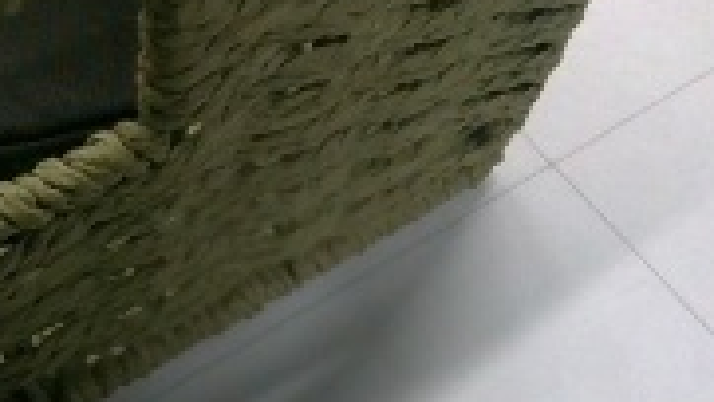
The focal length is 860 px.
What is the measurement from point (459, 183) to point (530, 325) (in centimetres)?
3.5

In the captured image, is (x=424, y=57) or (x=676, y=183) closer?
(x=424, y=57)

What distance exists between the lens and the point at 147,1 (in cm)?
9.0

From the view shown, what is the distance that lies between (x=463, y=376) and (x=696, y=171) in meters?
0.087

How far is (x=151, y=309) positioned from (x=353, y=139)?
4.6 cm

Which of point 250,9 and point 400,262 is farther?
point 400,262

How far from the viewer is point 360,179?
162 mm

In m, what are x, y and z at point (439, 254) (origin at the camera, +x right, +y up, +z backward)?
(0.017, -0.012, -0.188)

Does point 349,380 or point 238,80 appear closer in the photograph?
point 238,80

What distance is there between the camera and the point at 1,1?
0.235ft

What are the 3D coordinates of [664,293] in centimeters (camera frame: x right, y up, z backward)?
(6.8, -2.1, -19.5)

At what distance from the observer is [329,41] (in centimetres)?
11.7

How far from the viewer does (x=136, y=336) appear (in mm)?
150

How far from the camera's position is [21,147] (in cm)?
15.9

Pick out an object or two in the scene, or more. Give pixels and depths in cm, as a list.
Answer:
- basket wall (317,41): 11.5 cm

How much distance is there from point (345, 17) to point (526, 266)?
0.094 m

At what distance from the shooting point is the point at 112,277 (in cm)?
13.0

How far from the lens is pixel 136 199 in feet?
0.380
